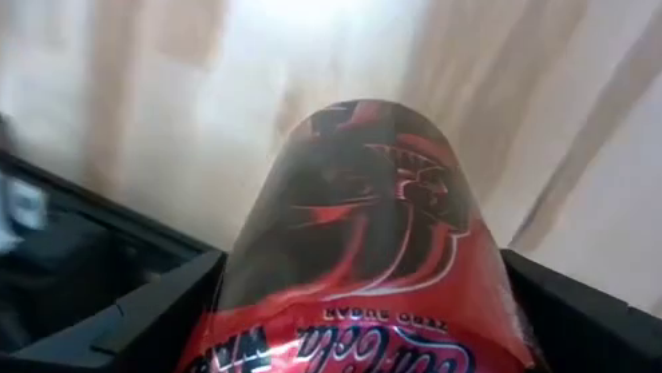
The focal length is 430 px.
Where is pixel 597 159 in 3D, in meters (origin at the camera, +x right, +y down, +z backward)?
(0.119, -0.012, -0.198)

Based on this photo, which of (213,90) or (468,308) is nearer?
(468,308)

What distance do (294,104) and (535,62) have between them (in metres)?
0.112

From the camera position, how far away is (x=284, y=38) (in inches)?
8.33

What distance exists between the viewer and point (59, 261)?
0.210m

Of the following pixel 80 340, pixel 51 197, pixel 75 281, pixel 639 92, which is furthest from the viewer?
pixel 51 197

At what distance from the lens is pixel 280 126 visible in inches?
9.03

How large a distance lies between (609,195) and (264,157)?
0.556 feet

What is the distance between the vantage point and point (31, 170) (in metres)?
0.268

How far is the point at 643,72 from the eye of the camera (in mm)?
182

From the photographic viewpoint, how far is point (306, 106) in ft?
0.727

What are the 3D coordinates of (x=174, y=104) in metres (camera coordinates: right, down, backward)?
(-0.088, -0.046, -0.240)

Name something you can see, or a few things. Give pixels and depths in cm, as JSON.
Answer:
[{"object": "red soda can", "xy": [369, 246], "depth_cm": 7.0}]

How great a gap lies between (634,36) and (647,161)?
0.177 feet

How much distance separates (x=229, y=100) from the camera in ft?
0.759

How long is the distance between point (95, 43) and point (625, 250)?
11.63 inches

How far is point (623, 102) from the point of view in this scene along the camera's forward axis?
187 millimetres

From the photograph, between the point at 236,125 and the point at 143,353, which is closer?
the point at 143,353
